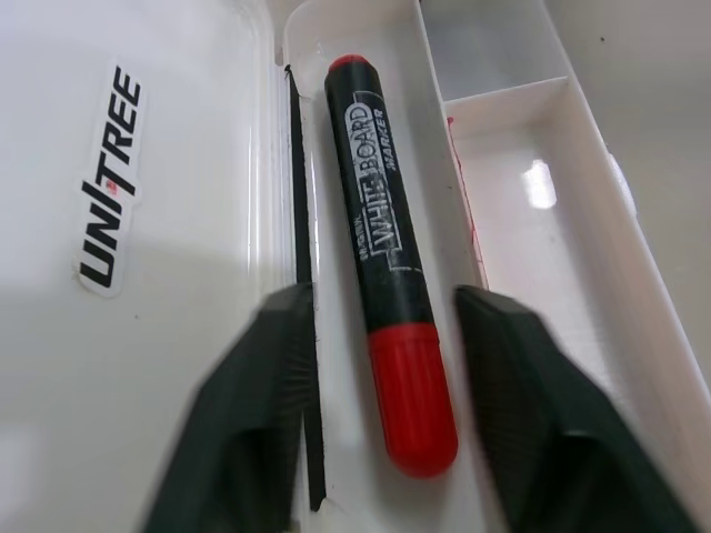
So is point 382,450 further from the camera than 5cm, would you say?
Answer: yes
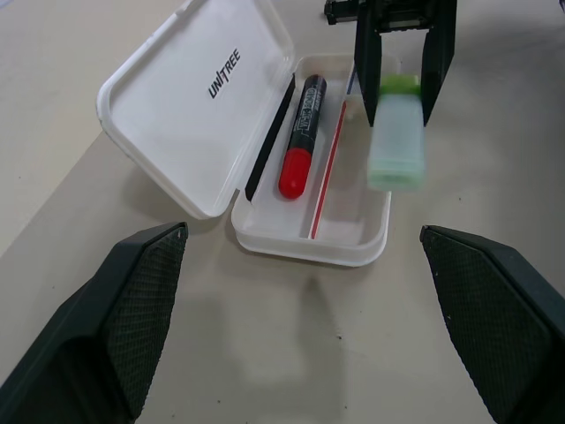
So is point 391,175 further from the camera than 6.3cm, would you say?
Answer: yes
